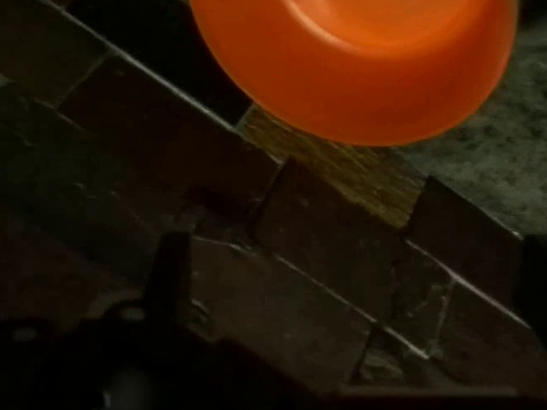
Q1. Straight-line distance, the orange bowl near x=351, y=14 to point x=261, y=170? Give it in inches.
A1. Roughly 3 inches in a straight line.

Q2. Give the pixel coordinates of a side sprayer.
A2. I'd need a view that shows the side sprayer, and this one doesn't.

